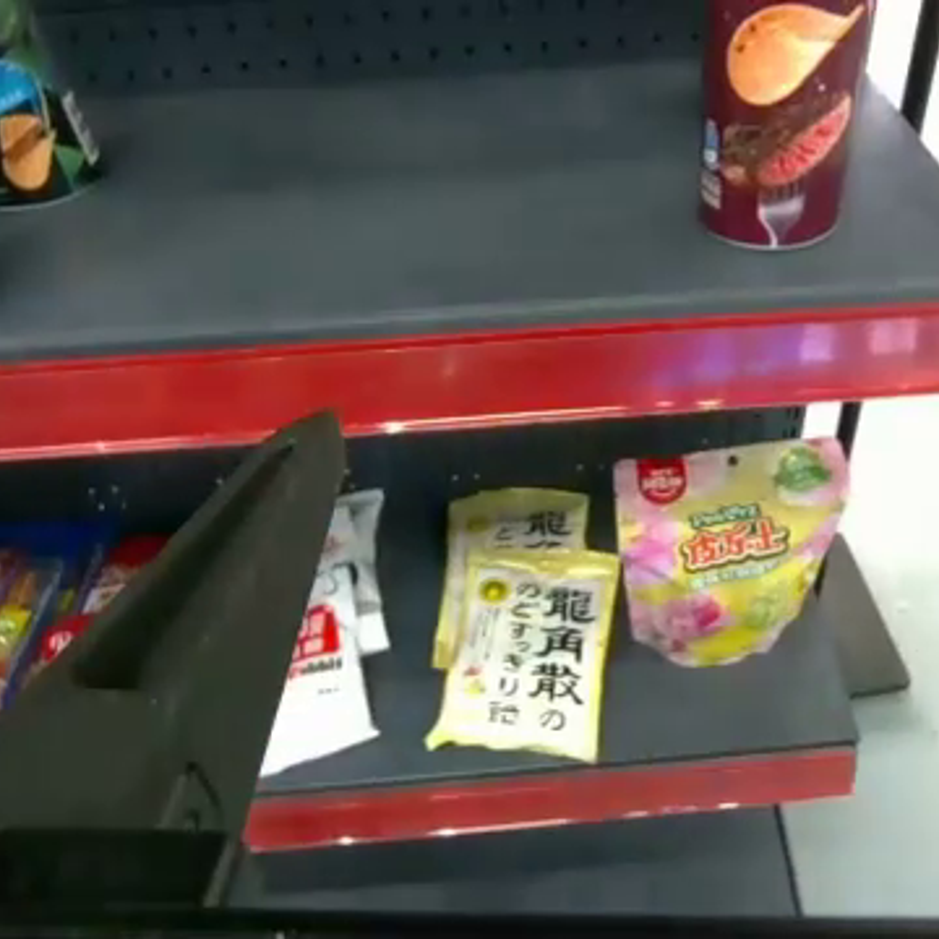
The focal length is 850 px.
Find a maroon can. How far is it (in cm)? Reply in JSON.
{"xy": [783, 118], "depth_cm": 34.7}
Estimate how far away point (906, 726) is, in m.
1.304
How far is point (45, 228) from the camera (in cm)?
42.8
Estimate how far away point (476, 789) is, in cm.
67.6
